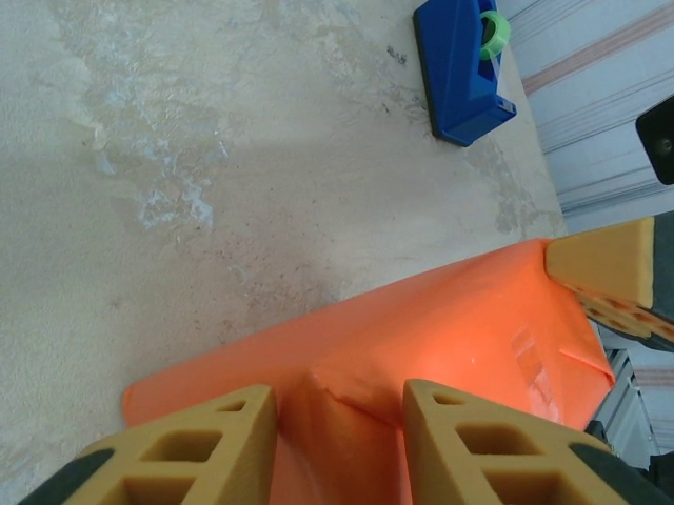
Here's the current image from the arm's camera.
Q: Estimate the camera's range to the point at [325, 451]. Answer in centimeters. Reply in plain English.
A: The range from the camera to the point at [325, 451] is 8.5 cm.
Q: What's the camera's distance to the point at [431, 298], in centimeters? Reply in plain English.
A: From the viewpoint of this photo, the point at [431, 298] is 13.1 cm away.
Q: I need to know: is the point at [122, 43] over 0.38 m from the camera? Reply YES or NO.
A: NO
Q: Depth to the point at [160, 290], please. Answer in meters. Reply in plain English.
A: In camera coordinates, the point at [160, 290] has a depth of 0.213 m.
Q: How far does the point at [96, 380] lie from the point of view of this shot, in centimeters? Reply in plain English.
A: Measured from the camera, the point at [96, 380] is 18.6 cm away.
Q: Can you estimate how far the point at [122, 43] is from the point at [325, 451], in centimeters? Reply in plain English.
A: The actual distance between the point at [325, 451] and the point at [122, 43] is close to 24.2 cm.
